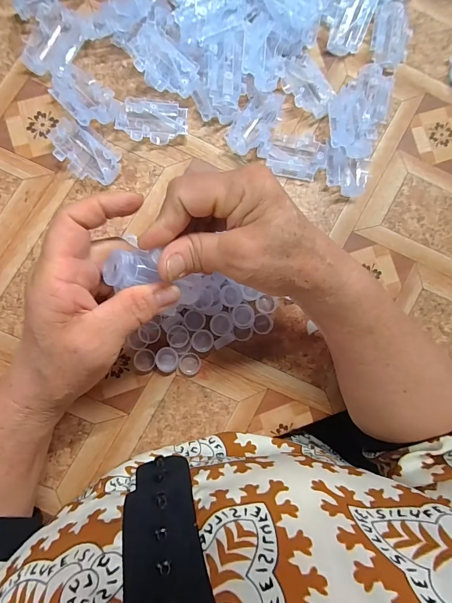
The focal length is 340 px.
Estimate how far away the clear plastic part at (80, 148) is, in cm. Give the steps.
Edges: (54, 127), (115, 180)
True span ≈ 7.6 cm
Span in pixels = √((115 - 54)² + (180 - 127)²) = 81 px
Distance = focal length · true span / span in pixels = 340 · 7.6 / 81 = 31.9 cm
